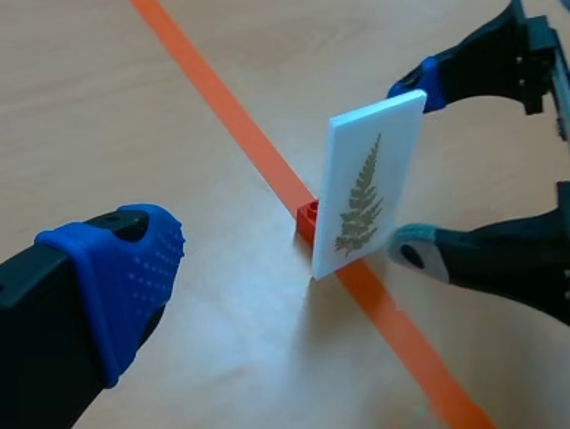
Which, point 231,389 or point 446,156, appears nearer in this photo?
point 231,389

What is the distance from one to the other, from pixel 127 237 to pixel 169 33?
14.51 inches

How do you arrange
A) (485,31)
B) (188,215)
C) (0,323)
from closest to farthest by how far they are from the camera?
(0,323) → (485,31) → (188,215)

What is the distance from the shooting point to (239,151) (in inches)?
14.79

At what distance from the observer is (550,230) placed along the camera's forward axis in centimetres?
20.6

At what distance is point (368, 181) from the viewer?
0.269 meters

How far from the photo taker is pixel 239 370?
0.291 m

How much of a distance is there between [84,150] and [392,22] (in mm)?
260

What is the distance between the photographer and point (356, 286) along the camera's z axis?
1.060 feet

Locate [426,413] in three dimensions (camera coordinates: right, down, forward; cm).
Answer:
(7.0, 9.8, 28.2)

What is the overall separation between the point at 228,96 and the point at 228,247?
4.80 inches

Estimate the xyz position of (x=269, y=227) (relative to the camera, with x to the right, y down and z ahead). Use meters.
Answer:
(-0.008, 0.007, 0.343)

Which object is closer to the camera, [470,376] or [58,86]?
[470,376]

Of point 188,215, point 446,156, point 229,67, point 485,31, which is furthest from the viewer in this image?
point 229,67

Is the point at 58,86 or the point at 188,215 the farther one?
the point at 58,86

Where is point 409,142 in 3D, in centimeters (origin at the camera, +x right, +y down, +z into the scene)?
(5.8, -3.3, 26.3)

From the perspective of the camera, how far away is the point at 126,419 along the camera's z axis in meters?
0.276

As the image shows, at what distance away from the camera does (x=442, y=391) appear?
0.289 m

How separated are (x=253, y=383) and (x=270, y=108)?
190 mm

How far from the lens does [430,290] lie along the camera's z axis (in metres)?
0.324

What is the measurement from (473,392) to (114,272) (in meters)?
0.243

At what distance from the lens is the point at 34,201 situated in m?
0.343

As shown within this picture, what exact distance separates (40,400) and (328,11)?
1.431ft
